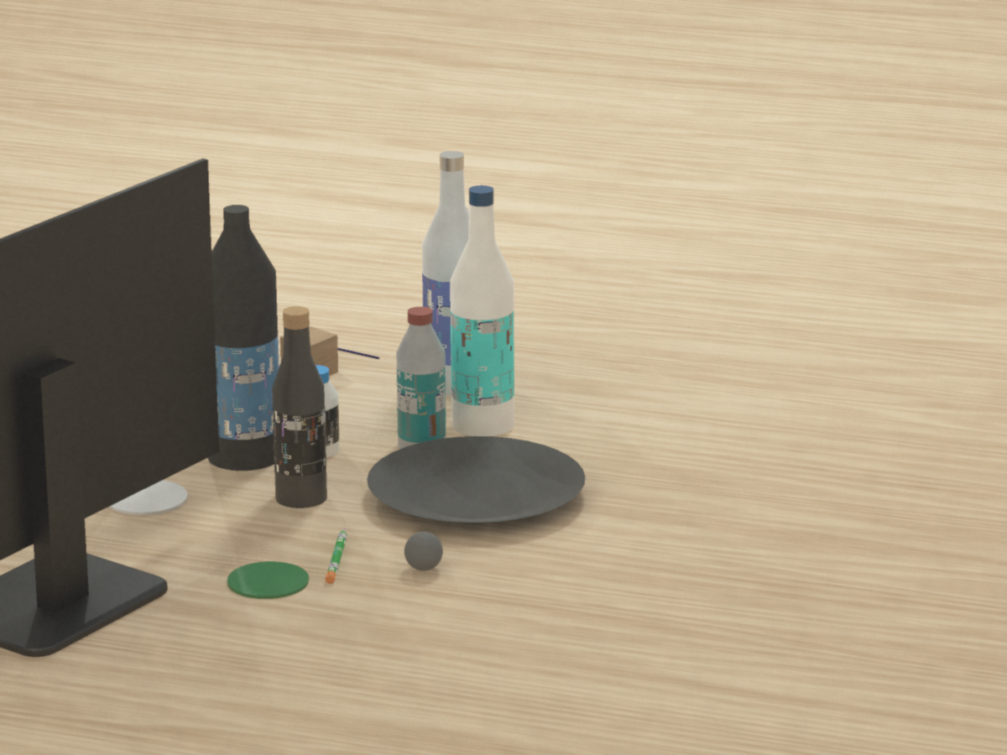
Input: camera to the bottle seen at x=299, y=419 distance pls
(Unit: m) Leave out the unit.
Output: 4.05
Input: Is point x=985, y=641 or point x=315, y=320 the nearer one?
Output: point x=985, y=641
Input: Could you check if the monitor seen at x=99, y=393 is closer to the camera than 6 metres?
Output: yes
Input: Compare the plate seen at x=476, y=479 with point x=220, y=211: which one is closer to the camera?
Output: plate seen at x=476, y=479
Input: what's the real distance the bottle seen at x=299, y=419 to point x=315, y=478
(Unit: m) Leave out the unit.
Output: 0.08
